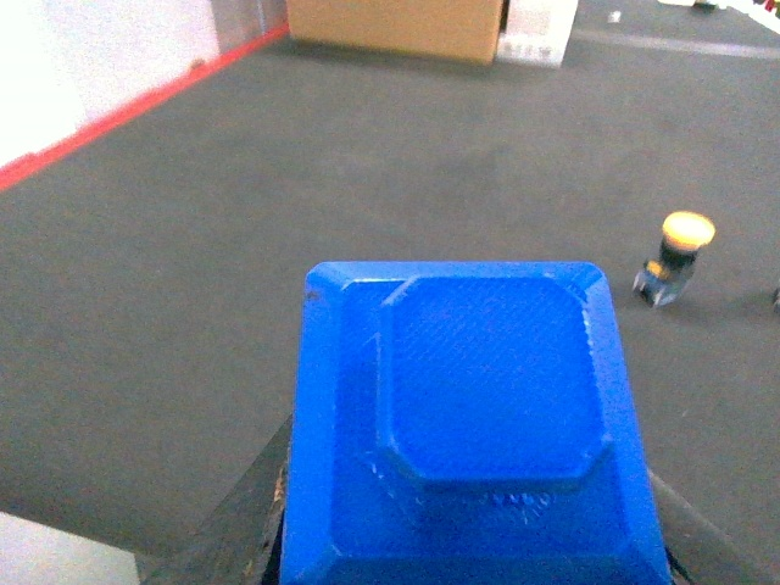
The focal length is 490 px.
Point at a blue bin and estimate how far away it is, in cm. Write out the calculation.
Location: (467, 445)
Endpoints: (294, 423), (636, 423)
Size in the image = 636 - 294 = 342 px
Physical size ≈ 4.4 cm
Distance from the camera = focal length * physical size / size in the image = 490 * 4.4 / 342 = 6.3 cm
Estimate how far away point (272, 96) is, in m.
0.820
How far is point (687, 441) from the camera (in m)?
0.346
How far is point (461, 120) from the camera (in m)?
0.774
